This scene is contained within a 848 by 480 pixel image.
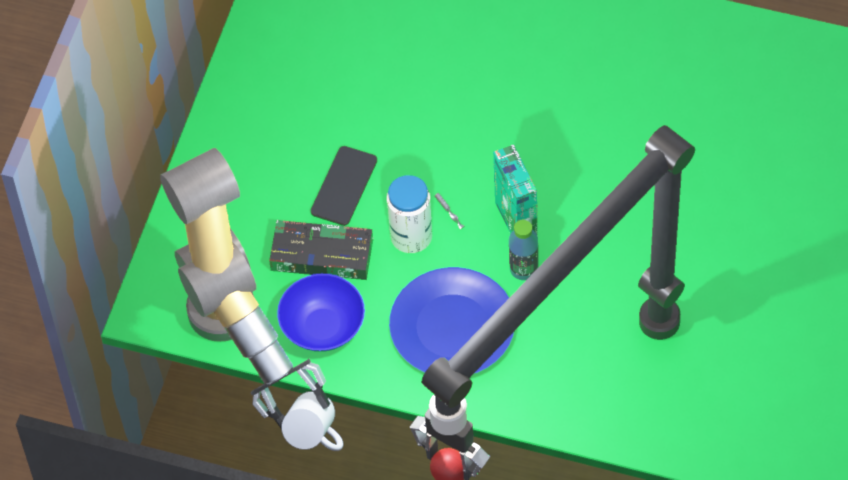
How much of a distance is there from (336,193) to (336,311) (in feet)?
0.759

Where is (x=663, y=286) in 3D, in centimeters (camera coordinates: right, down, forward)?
(39.2, 7.6, 528.2)

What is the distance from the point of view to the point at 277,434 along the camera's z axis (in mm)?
6201

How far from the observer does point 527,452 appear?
6161mm

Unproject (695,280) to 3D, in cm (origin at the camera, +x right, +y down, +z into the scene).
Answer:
(46.0, 6.9, 546.8)

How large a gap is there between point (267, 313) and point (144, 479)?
1.437ft

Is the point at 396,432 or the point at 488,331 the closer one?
the point at 488,331

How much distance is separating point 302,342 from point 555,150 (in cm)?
57.5

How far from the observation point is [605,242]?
18.084 ft

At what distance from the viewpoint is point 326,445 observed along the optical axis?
519.9 centimetres

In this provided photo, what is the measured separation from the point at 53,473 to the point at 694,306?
110.9 centimetres

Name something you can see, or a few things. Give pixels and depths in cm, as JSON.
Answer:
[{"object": "bowl", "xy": [321, 312], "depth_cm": 545.9}, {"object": "jar", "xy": [409, 214], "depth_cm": 540.2}]

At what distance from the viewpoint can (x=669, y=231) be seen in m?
5.133

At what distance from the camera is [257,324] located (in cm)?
516.6

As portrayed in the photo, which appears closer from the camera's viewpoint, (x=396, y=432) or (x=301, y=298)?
(x=301, y=298)

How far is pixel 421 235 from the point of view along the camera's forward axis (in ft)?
17.942

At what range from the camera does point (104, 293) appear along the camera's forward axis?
5.706 metres

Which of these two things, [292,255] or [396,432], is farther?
[396,432]
